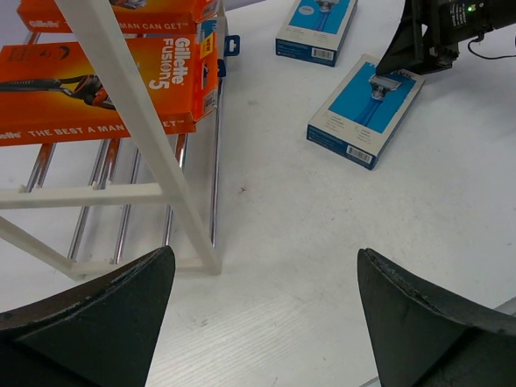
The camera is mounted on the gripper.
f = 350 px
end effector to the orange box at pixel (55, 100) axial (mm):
163
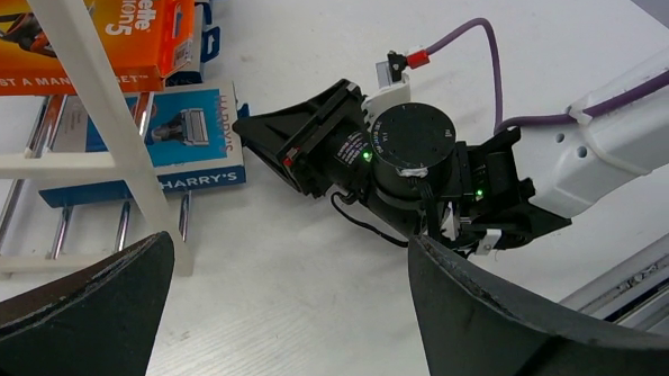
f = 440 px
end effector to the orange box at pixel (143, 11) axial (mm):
202
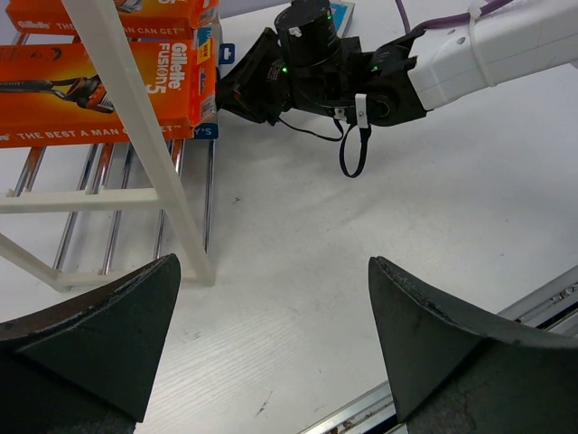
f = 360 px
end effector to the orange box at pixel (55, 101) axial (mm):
165
